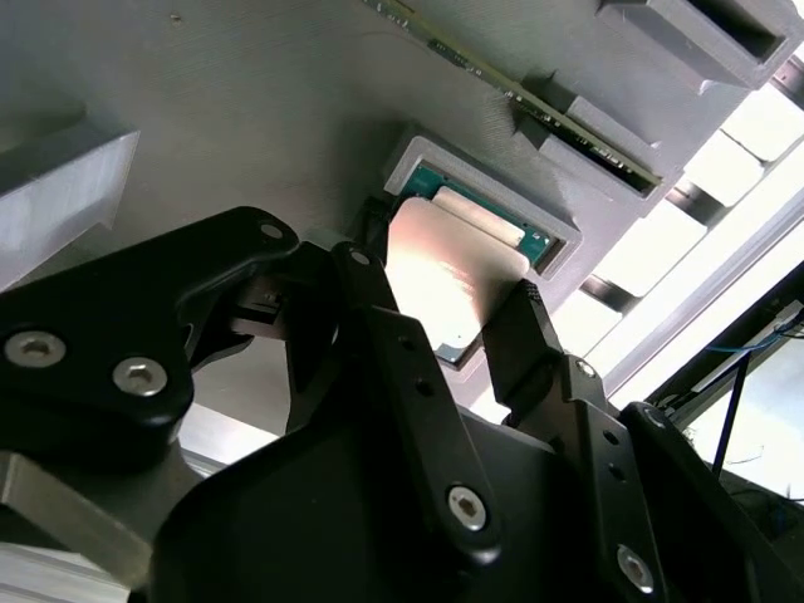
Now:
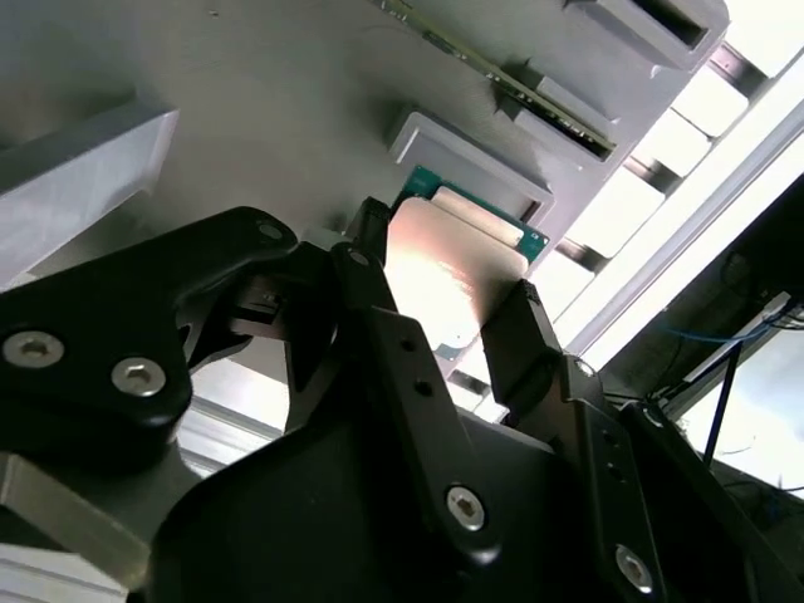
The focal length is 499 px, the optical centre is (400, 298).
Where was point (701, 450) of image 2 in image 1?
[710, 460]
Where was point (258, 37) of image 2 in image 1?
[230, 45]
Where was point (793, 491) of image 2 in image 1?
[800, 501]
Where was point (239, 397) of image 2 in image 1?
[220, 444]
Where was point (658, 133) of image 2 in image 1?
[703, 158]
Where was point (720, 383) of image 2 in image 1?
[729, 393]
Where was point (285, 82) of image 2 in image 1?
[264, 99]
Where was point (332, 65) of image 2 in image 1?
[319, 80]
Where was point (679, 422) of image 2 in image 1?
[685, 432]
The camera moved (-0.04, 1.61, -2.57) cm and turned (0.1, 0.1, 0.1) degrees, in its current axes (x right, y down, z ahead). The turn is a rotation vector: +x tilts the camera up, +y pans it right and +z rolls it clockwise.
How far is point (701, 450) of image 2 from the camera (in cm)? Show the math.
In image 1: (710, 460)
Lens distortion: small
Corrected for the turn = (710, 460) rotated by (-0.1, -0.1, -0.1) degrees = (709, 460)
Parallax in y = 460 - 450 = 10 px
Pixels from centre = 460 - 298 = 162 px
Depth = (focal length * move down - pixels from centre * move ahead) / parallax = (499 * 1.61 - 162 * (-2.57)) / 10 = (803.39 - (-416.34)) / 10 = 1219.73 / 10 = 122.0 cm
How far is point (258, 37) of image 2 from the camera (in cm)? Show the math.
In image 1: (230, 45)
Lens distortion: small
Corrected for the turn = (230, 45) rotated by (-0.1, -0.1, -0.1) degrees = (229, 46)
Parallax in x = 229 - 258 = -29 px
Pixels from centre = 229 - 400 = -171 px
Depth = (focal length * move right - pixels from centre * move ahead) / parallax = (499 * (-0.04) - (-171) * (-2.57)) / (-29) = (-19.96 - 439.47) / (-29) = -459.43 / (-29) = 15.8 cm
